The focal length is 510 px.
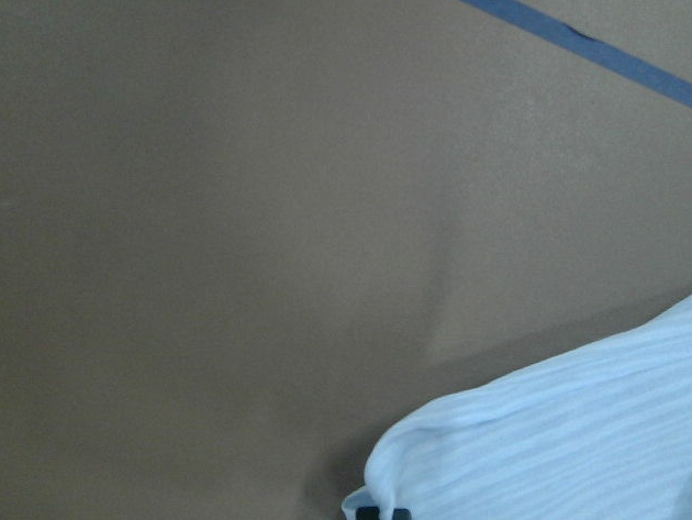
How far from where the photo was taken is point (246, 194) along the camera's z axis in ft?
0.560

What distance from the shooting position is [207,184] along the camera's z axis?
0.169 m

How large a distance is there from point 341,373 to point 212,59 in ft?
0.374

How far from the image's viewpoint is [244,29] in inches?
6.93

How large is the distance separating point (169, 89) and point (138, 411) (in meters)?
0.105

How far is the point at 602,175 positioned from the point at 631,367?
70 millimetres

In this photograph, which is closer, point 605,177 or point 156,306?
point 156,306

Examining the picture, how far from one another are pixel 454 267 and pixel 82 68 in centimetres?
14.0

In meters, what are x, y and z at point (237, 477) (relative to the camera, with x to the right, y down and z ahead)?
(-0.034, 0.068, 0.160)

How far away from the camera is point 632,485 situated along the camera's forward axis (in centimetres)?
17.7

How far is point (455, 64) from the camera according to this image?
0.183 metres

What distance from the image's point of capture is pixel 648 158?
190 millimetres

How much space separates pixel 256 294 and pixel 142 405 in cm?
4.9

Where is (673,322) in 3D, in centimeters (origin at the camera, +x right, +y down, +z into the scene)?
(11.9, 2.3, 18.4)

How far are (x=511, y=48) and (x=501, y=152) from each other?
40 mm

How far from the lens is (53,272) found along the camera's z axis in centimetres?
15.9

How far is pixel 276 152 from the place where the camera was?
17.4 cm

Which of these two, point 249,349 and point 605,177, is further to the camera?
point 605,177

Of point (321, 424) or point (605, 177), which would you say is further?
point (605, 177)

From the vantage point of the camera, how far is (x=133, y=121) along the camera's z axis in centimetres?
16.8

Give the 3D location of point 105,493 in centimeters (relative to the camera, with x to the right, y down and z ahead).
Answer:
(-7.3, 7.0, 15.4)
